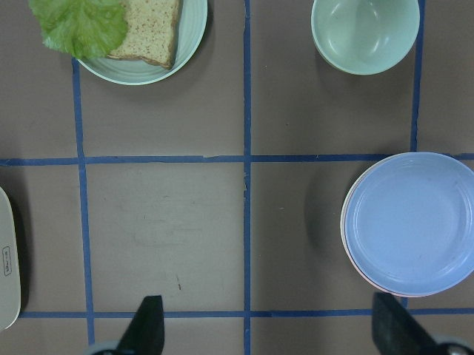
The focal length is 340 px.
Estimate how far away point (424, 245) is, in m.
0.507
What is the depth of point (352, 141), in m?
0.500
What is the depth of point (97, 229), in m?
0.511
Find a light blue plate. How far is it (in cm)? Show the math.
Pixel: (407, 217)
Edge pixels: (407, 153), (407, 296)
Span in pixels = 296 − 153 = 143 px
Actual span ≈ 20.2 cm
Depth = focal length × actual span / span in pixels = 340 × 20.2 / 143 = 48.0 cm
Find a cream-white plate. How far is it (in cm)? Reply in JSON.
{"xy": [121, 72], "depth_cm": 47.5}
